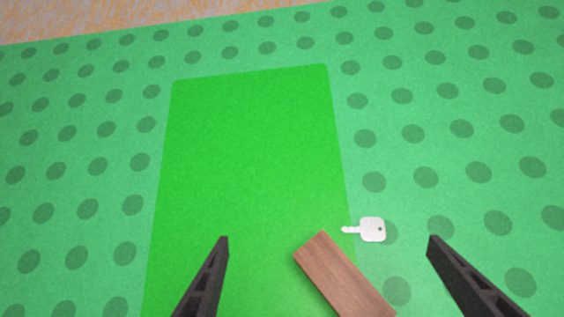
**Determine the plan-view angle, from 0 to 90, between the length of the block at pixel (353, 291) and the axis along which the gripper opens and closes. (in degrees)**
52

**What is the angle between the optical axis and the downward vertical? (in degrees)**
27

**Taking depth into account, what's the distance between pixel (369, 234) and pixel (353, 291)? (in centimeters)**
7.3

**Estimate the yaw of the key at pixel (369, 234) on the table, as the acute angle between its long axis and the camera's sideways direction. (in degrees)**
2

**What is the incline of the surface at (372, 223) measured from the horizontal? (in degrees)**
0

